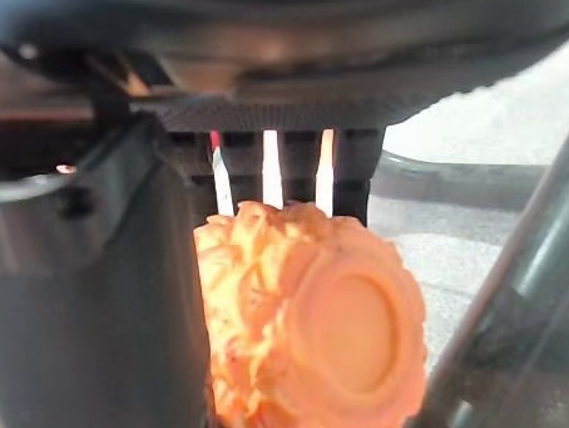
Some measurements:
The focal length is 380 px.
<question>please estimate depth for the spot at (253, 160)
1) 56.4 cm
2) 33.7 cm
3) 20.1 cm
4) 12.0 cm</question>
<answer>4</answer>
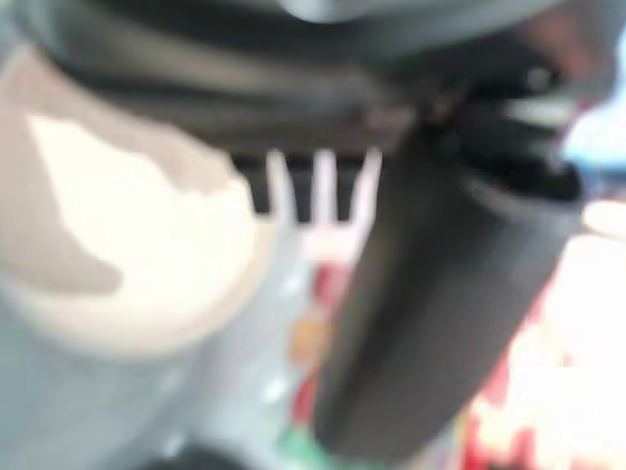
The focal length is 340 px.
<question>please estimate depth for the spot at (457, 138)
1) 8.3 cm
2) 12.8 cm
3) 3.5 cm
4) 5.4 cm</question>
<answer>4</answer>
